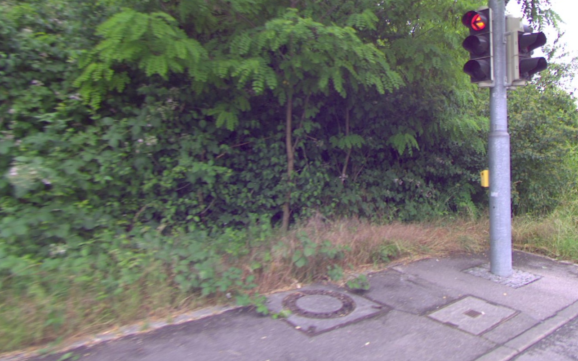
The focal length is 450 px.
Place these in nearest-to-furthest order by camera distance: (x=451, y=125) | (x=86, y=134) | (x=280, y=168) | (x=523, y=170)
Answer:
1. (x=86, y=134)
2. (x=280, y=168)
3. (x=451, y=125)
4. (x=523, y=170)

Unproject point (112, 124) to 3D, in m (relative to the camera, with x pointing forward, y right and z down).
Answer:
(5.00, -1.88, -0.59)

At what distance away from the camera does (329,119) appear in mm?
7155

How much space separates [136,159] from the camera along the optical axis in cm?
509

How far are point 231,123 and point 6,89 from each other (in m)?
2.32

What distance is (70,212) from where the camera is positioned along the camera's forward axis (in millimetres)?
4589

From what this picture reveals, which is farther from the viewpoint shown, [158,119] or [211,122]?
[211,122]

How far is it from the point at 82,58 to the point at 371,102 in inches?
146

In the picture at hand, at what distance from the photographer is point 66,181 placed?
470 cm

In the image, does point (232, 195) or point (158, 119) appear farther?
point (232, 195)

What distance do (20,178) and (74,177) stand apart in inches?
32.3

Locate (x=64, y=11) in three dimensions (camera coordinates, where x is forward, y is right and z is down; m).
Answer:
(5.31, -2.56, -1.88)

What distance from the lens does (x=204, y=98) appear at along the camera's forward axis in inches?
223

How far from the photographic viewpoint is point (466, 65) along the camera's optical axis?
489 centimetres

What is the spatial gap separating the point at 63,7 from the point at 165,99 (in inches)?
52.7

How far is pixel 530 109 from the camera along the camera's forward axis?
6.56 m

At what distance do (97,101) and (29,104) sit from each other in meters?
0.80

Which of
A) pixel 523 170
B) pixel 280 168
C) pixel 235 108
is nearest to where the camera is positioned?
pixel 235 108

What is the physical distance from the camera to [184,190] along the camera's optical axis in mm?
6025

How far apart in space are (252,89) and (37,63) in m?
2.38

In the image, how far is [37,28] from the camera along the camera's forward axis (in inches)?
212

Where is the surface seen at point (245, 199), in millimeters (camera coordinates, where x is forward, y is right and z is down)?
(5993, -552, 227)

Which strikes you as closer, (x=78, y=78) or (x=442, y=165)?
(x=78, y=78)
